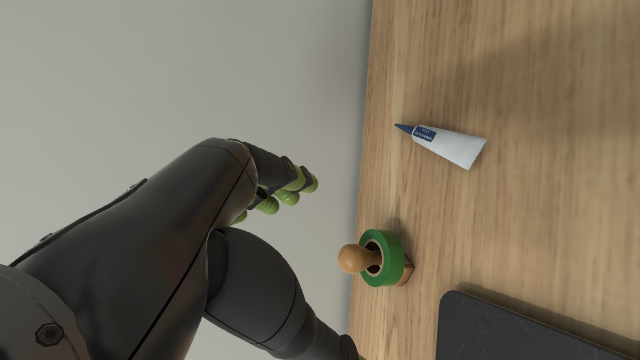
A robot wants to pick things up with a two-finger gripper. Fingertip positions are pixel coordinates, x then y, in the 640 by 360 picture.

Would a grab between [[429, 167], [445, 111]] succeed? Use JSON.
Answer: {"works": true}

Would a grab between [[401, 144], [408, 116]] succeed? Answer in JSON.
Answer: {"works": false, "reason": "off_balance"}

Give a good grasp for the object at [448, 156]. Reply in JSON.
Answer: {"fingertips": [[426, 157], [443, 116]]}

